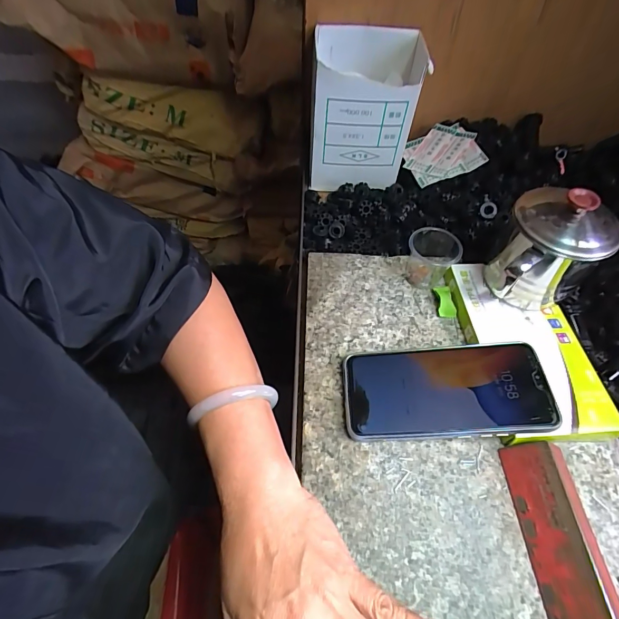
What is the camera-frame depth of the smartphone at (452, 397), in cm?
30.0
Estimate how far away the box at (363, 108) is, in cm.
45.0
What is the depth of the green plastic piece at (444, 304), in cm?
37.2
